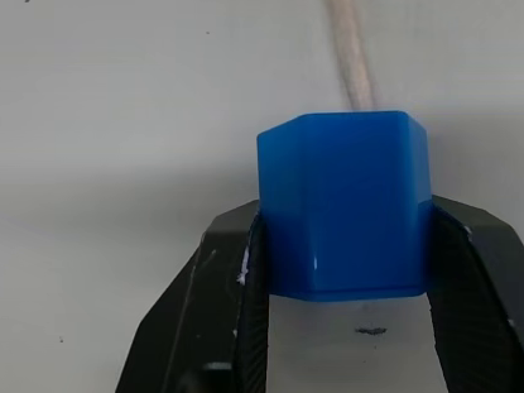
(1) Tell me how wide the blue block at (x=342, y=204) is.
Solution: 3.0 cm
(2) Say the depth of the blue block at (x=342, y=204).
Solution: 7.9 cm
